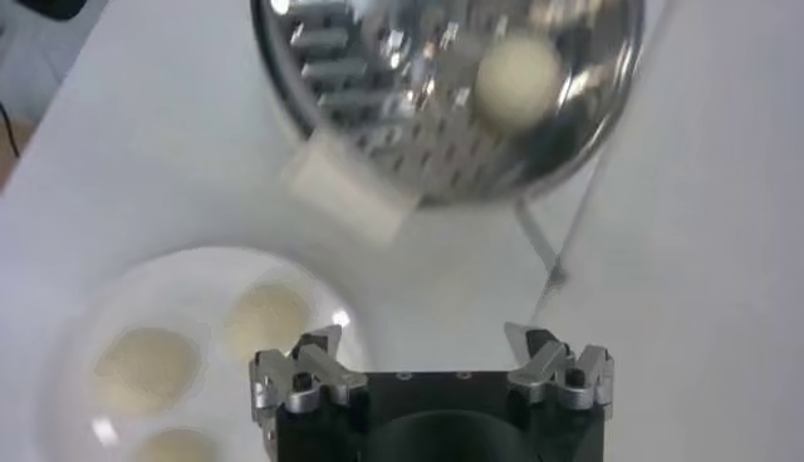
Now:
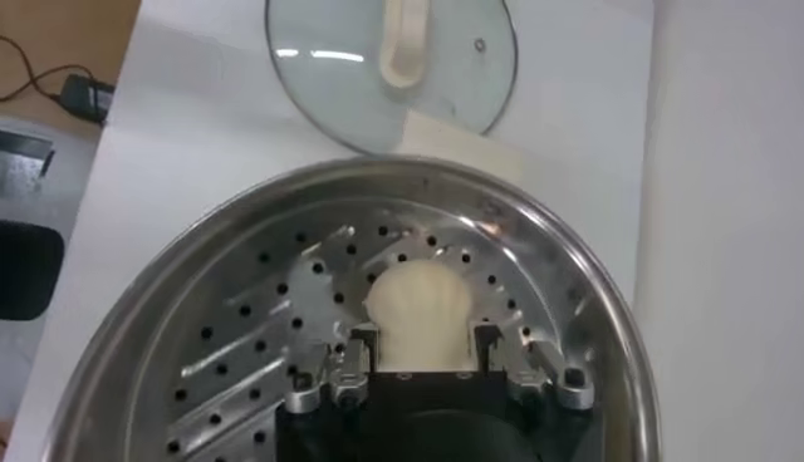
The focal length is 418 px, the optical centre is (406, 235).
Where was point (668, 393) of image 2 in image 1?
[616, 198]
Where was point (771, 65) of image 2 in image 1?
out of view
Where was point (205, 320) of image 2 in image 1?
out of view
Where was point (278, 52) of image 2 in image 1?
out of view
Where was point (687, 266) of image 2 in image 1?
[664, 106]
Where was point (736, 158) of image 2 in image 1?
[734, 21]
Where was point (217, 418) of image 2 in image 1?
out of view
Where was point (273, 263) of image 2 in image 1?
out of view
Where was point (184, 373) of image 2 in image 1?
out of view
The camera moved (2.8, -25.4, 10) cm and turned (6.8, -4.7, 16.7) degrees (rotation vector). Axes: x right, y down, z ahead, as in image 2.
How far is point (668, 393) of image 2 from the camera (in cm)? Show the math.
Same point in image 1: (616, 198)
Lens distortion: small
With the camera's turn undone = (616, 198) rotated by (-6.8, 4.7, -16.7) degrees = (644, 181)
Disparity in y = 181 − 393 = -212 px
Pixels from centre = 181 − 235 = -54 px
Depth = (focal length × move down − pixels from centre × move ahead) / disparity = (418 × (-25.4) − (-54) × 10) / (-212) = (-10617.2 − (-540)) / (-212) = -10077.2 / (-212) = 47.5 cm
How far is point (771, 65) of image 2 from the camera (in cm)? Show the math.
Same point in image 1: out of view, so can't triangulate
Depth ≈ 43.5 cm
